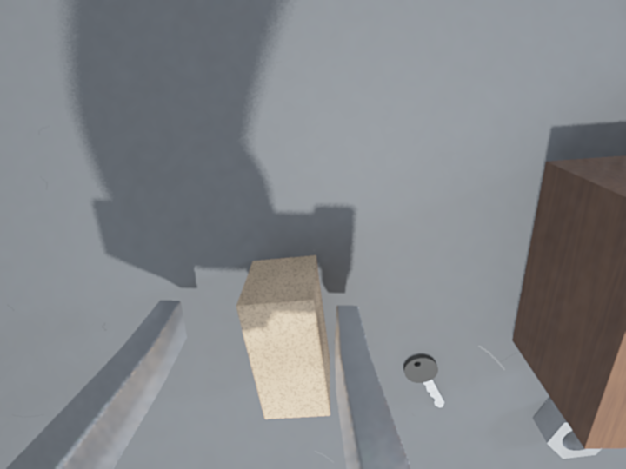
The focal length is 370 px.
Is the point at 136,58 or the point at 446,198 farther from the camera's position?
the point at 446,198

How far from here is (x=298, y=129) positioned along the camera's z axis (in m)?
0.161

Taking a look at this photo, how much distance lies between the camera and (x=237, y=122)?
0.161 meters

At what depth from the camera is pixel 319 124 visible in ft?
0.525

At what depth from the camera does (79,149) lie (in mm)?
169

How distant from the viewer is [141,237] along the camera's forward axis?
0.613ft

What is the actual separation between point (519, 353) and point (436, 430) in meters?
0.076

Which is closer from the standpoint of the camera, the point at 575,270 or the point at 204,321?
the point at 575,270

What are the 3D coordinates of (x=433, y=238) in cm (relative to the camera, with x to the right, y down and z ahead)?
(6.0, 0.2, 18.1)

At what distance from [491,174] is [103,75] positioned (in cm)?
17.5

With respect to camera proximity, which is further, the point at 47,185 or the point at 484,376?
the point at 484,376

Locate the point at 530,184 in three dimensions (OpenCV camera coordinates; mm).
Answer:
(100, -23, 168)

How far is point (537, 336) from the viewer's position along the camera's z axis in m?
0.179

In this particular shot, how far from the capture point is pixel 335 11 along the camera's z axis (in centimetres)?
14.2

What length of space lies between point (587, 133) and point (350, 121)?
0.335 feet

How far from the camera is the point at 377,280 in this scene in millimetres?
193
